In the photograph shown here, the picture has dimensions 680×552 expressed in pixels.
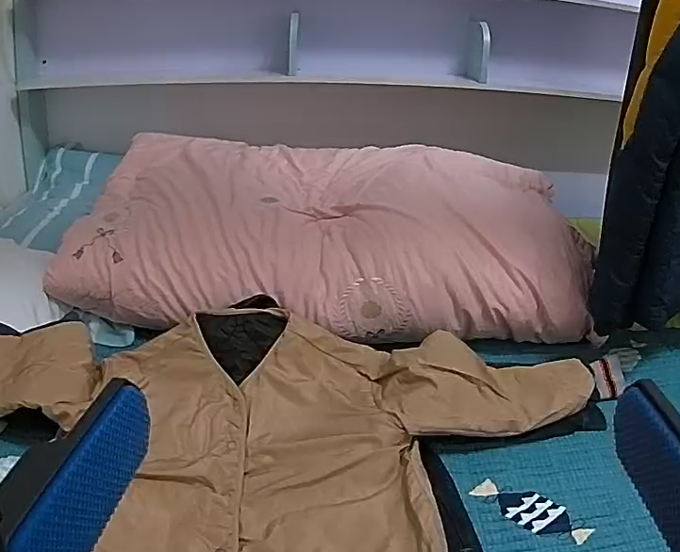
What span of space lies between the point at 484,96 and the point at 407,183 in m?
0.490

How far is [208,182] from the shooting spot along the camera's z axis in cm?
107.8

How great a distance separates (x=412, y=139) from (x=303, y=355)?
770 millimetres

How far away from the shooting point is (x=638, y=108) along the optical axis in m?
0.724

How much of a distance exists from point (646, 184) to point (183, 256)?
73.4 cm

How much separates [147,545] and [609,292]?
749 mm

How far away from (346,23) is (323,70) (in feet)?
0.430

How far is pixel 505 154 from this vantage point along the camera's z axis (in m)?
1.469

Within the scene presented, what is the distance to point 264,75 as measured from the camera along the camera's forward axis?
127.5cm

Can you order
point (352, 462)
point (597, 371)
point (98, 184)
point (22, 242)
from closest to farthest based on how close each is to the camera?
1. point (352, 462)
2. point (597, 371)
3. point (22, 242)
4. point (98, 184)

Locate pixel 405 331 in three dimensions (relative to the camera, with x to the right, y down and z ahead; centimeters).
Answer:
(10.7, 9.2, 95.7)

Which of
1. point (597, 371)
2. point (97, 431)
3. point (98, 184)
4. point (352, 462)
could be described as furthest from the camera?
point (98, 184)

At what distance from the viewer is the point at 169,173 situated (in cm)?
111.1

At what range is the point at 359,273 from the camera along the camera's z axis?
3.109 feet

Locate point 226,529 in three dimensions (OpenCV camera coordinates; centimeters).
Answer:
(-13.0, 28.9, 60.8)

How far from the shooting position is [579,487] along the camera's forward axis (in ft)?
2.325

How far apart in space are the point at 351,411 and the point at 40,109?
122.7 cm

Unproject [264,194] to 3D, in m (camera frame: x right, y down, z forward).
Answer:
(-0.140, -0.150, 1.067)

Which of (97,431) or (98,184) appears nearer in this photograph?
(97,431)

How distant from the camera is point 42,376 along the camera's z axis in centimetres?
71.5

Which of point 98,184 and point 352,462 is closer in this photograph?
point 352,462

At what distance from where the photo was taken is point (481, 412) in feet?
2.502

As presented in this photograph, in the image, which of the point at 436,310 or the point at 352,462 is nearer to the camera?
the point at 352,462
